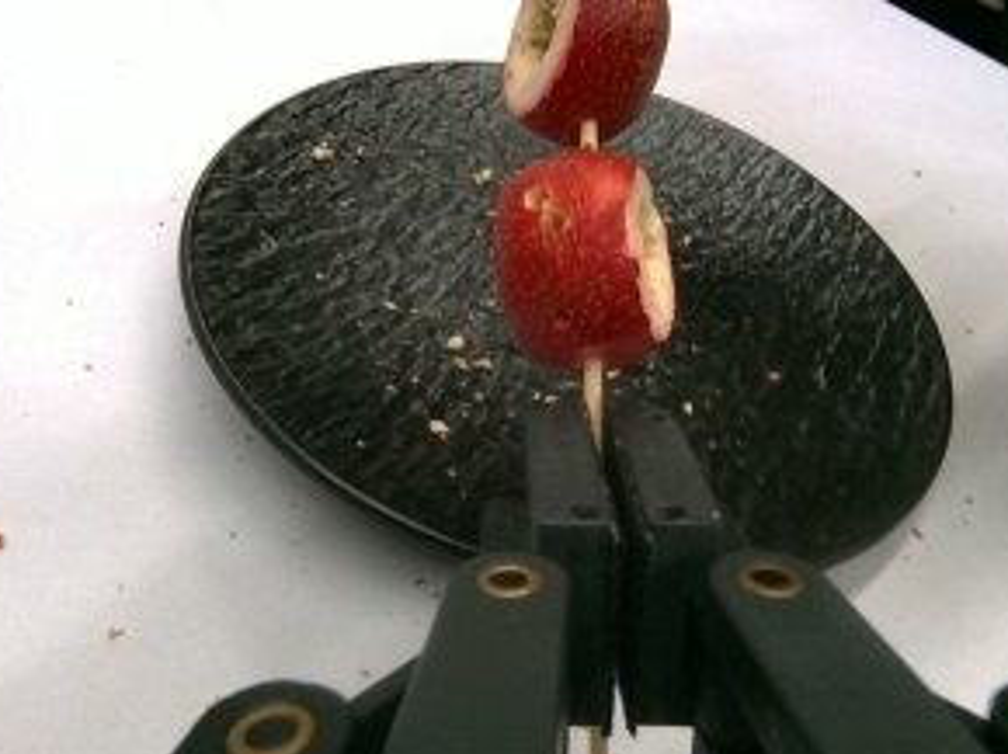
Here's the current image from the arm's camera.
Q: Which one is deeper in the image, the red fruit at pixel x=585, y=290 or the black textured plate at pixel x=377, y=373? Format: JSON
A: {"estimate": "black textured plate"}
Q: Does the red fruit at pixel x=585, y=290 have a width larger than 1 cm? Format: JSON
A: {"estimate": true}
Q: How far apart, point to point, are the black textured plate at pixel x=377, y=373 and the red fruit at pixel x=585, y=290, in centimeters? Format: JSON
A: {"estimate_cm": 9.4}
